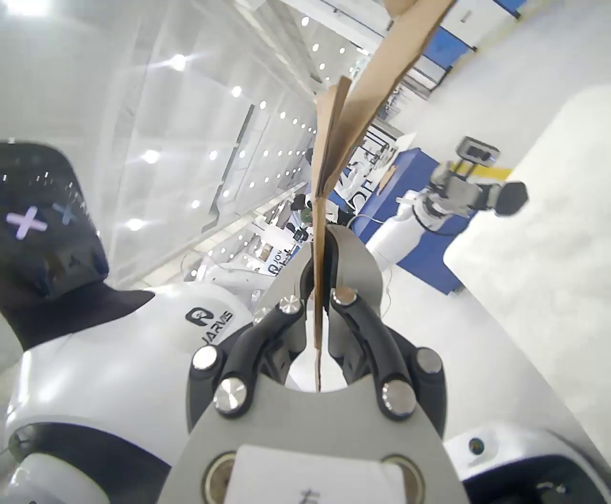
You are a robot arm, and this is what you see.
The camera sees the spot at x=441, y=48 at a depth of 432.4 centimetres.
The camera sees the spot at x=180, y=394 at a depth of 22.4 centimetres.
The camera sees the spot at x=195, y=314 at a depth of 30.2 centimetres.
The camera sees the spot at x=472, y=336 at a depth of 120.8 centimetres.
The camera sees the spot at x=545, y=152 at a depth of 60.2 centimetres.
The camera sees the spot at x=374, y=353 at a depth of 6.9 centimetres.
